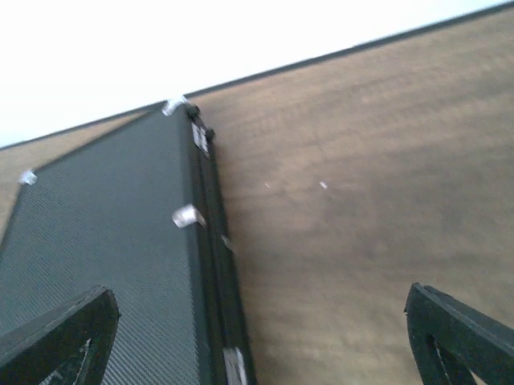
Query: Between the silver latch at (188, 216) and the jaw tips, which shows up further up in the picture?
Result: the silver latch at (188, 216)
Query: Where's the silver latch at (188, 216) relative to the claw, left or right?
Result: left
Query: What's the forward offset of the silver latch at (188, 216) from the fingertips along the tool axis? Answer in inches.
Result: 5
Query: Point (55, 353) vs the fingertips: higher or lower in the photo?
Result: lower
